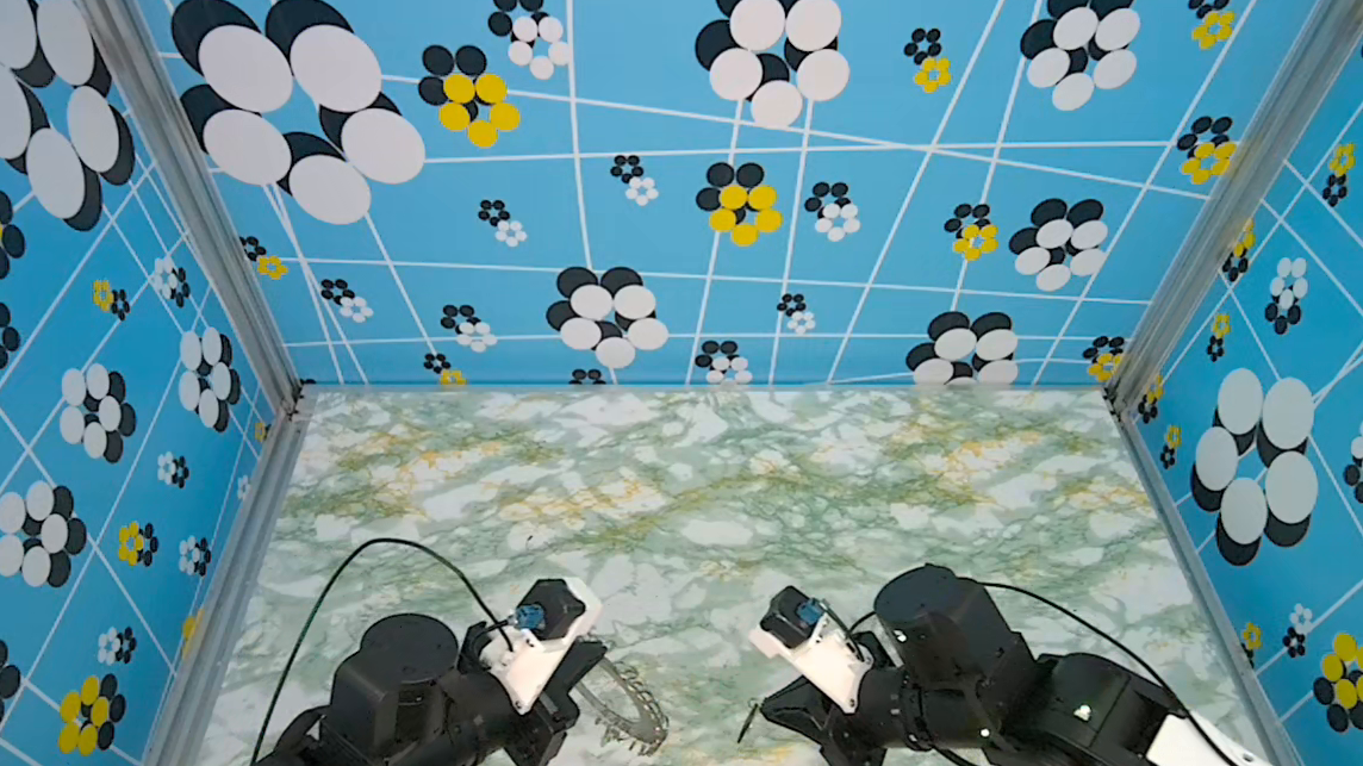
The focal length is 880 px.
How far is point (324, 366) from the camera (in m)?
1.23
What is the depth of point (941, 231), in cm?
107.3
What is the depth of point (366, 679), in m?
0.49
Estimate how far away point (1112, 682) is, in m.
0.52
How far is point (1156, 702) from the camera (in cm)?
50.8
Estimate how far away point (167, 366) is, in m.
0.99
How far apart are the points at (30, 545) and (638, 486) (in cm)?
63.7
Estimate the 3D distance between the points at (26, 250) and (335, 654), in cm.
48.8
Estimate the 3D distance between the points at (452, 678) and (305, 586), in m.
0.60
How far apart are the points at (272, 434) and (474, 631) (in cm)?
75.8
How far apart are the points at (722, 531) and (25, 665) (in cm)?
71.5
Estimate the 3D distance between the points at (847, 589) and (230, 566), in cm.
76.3
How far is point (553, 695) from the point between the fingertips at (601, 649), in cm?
9.3
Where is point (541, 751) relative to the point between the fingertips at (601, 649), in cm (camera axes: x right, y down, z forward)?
-3.5, 5.0, -9.2
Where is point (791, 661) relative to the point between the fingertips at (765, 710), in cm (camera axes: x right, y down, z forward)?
0.6, -6.0, -9.3
